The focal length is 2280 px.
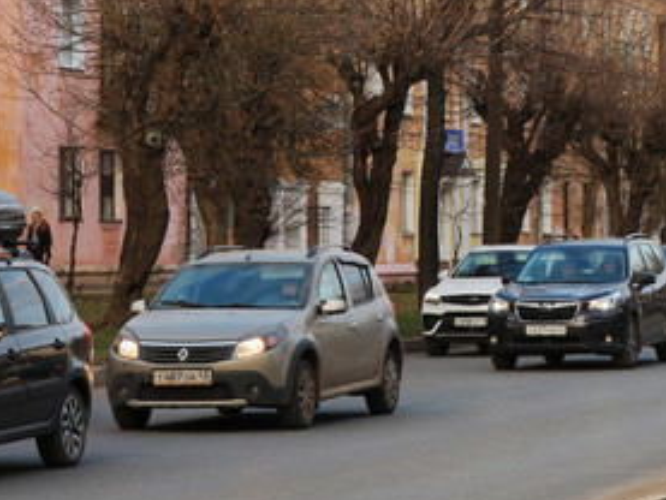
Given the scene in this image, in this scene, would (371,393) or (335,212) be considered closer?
(371,393)

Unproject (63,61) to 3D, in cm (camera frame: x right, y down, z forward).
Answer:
(-598, -419, 5056)

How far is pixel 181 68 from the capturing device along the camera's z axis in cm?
3270

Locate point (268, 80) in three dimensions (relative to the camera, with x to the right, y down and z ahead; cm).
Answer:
(-101, -264, 3546)

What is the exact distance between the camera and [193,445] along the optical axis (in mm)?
18969

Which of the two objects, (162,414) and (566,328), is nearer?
(162,414)

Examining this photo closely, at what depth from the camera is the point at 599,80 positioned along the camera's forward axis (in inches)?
2019

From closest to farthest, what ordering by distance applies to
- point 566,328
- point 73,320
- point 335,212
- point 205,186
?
point 73,320 → point 566,328 → point 205,186 → point 335,212

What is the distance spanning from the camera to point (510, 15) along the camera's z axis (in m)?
41.0

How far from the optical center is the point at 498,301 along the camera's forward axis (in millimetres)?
31282

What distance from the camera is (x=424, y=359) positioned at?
35695mm

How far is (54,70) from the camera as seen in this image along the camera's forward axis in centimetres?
4850

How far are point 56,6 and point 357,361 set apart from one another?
63.1ft

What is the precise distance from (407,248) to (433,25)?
2848 centimetres

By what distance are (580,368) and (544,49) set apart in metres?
13.7

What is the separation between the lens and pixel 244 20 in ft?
109

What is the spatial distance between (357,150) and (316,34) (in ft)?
16.4

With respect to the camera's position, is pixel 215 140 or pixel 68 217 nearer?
pixel 215 140

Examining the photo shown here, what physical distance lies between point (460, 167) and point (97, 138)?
14413 mm

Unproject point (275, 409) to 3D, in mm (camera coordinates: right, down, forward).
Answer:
(-568, 1573, 22457)

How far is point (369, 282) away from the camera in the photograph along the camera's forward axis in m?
22.8

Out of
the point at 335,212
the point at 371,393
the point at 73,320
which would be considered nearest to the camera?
the point at 73,320

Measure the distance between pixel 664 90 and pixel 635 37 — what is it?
6.06 feet
